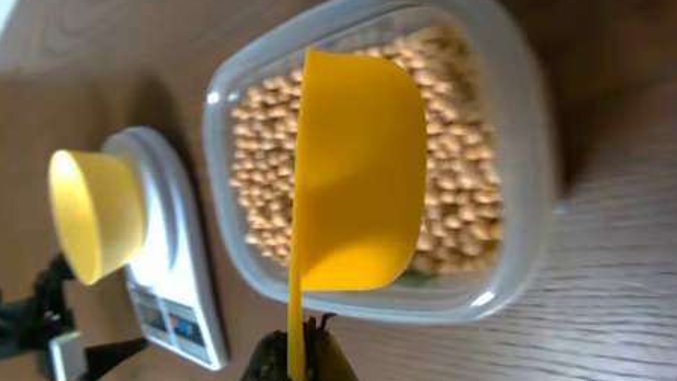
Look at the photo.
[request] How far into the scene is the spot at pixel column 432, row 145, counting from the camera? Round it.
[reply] about 19 cm
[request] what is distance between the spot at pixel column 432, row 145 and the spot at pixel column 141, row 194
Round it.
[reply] about 29 cm
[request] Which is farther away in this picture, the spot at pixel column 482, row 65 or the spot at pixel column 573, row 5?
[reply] the spot at pixel column 573, row 5
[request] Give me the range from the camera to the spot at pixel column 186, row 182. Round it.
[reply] about 40 cm
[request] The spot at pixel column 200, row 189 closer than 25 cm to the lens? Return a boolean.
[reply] false
